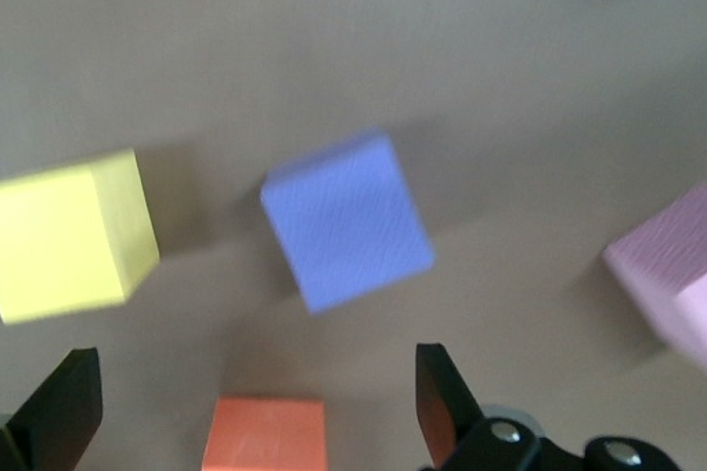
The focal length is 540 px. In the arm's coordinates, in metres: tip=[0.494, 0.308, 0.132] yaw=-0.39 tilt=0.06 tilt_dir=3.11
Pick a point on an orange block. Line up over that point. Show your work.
Orange block: at (267, 441)
Going straight down, the gripper lands at: (286, 233)
Offset right in the picture ≈ -0.011 m
Offset up in the picture ≈ -0.109 m
Picture right, in the arm's axes = (cos(yaw), sin(yaw)) = (cos(-0.39), sin(-0.39)) = (0.925, -0.380)
Picture up, in the arm's axes = (-sin(yaw), cos(yaw)) = (0.380, 0.925)
Move = offset right * picture right + offset up * picture up = -0.011 * (0.925, -0.380) + (-0.109) * (0.380, 0.925) = (-0.052, -0.097) m
Goal = tip + move = (0.494, 0.308) + (-0.052, -0.097) = (0.442, 0.211) m
Distance to move = sqrt((-0.052)^2 + (-0.097)^2) = 0.110 m
Lined up before the move (within 0.02 m)? 0.110 >= 0.02, so no
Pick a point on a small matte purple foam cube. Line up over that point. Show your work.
Small matte purple foam cube: at (673, 262)
Going straight down, the gripper lands at: (286, 233)
Offset right in the picture ≈ 0.193 m
Offset up in the picture ≈ -0.007 m
Picture right, in the arm's axes = (cos(yaw), sin(yaw)) = (cos(-0.39), sin(-0.39)) = (0.925, -0.380)
Picture up, in the arm's axes = (-sin(yaw), cos(yaw)) = (0.380, 0.925)
Move = offset right * picture right + offset up * picture up = 0.193 * (0.925, -0.380) + (-0.007) * (0.380, 0.925) = (0.176, -0.080) m
Goal = tip + move = (0.494, 0.308) + (0.176, -0.080) = (0.670, 0.228) m
Distance to move = sqrt(0.176^2 + (-0.080)^2) = 0.193 m
Lined up before the move (within 0.02 m)? 0.193 >= 0.02, so no
